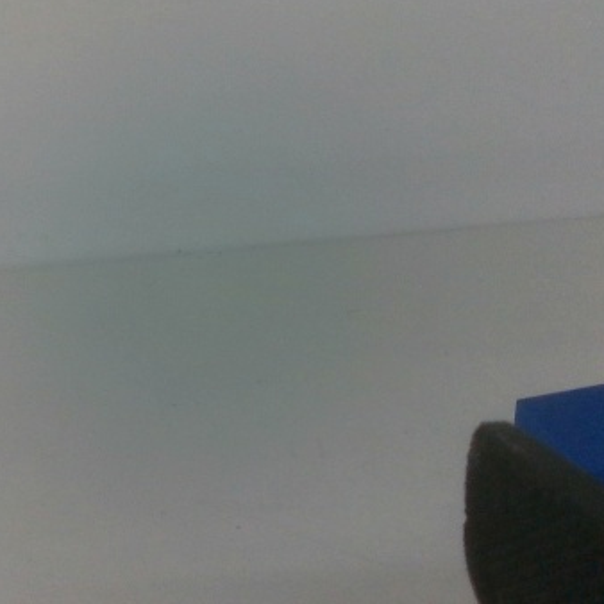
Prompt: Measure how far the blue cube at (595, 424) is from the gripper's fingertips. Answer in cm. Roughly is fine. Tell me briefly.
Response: roughly 27 cm

